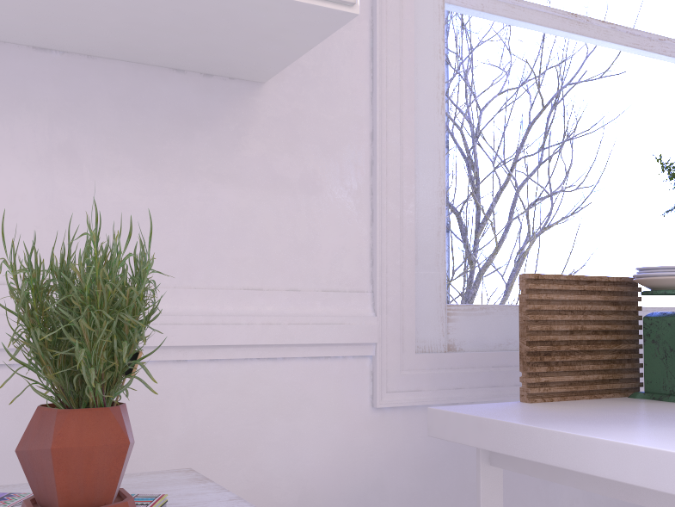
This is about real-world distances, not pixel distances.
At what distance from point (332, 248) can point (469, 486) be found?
62 centimetres

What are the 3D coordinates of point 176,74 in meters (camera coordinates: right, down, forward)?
(-0.30, -0.33, 1.44)

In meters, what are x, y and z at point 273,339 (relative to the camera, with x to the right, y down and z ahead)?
(-0.12, 0.17, 1.46)

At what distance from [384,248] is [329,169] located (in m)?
0.20

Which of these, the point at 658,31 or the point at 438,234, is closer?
the point at 438,234

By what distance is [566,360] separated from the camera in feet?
4.64

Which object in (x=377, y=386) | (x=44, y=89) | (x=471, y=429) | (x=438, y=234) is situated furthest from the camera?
(x=438, y=234)

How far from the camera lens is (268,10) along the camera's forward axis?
3.83ft

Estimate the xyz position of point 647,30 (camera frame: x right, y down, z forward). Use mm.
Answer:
(915, -658, 2269)

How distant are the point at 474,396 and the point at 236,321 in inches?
23.0

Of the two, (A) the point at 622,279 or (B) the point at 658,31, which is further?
(B) the point at 658,31

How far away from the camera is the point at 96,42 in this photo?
130 cm

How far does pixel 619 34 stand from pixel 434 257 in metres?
0.98

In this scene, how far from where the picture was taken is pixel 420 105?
1733mm

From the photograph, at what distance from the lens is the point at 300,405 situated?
4.93 ft

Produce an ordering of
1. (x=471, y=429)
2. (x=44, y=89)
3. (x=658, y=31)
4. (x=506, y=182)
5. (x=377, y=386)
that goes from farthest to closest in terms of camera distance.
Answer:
(x=506, y=182) → (x=658, y=31) → (x=377, y=386) → (x=44, y=89) → (x=471, y=429)

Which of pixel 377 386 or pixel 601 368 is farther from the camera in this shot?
pixel 377 386

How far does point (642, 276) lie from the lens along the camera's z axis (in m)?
1.43

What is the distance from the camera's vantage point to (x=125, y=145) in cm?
138

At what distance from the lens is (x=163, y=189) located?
1410 millimetres

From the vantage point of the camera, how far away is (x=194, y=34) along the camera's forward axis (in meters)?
1.27

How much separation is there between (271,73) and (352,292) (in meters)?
0.46

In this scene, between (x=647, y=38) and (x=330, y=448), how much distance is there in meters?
1.55
